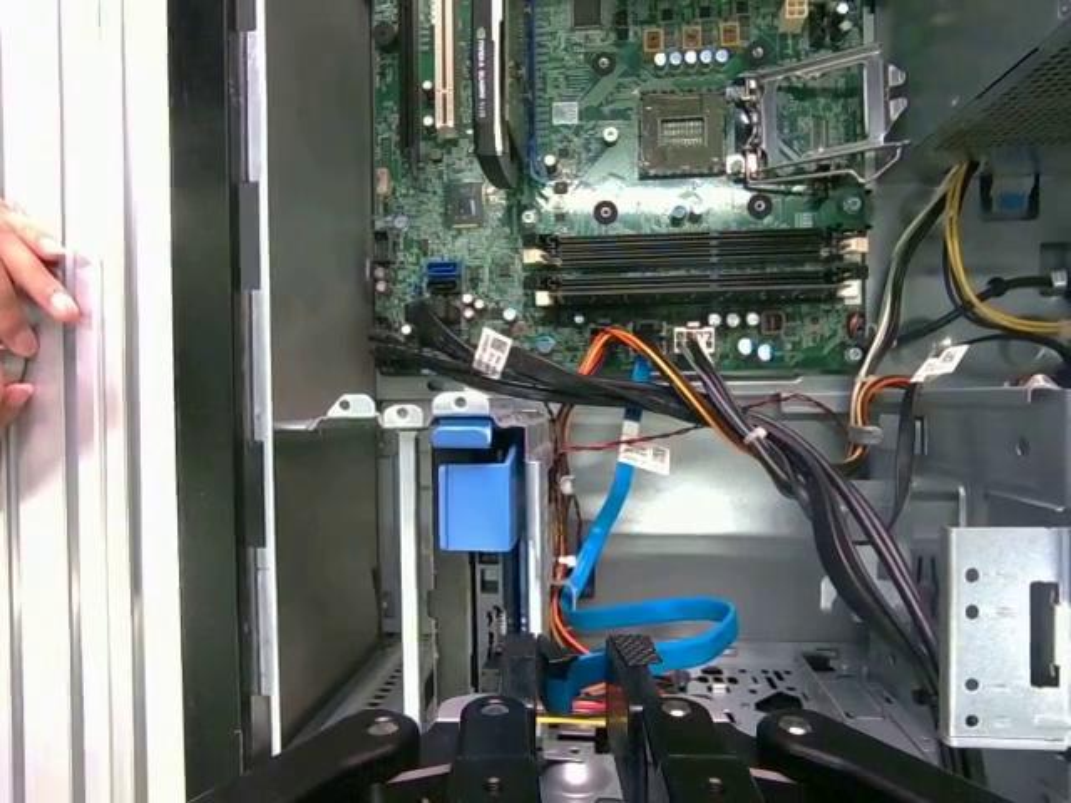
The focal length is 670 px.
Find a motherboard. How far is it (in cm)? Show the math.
Pixel: (645, 166)
Opposite edges: (375, 181), (865, 188)
Apparent size = √((865 - 375)² + (188 - 181)²) = 490 px
Physical size ≈ 24.6 cm
Distance from the camera = focal length × physical size / apparent size = 670 × 24.6 / 490 = 33.6 cm
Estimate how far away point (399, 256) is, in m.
0.347
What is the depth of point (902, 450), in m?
0.257
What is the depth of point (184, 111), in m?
0.192
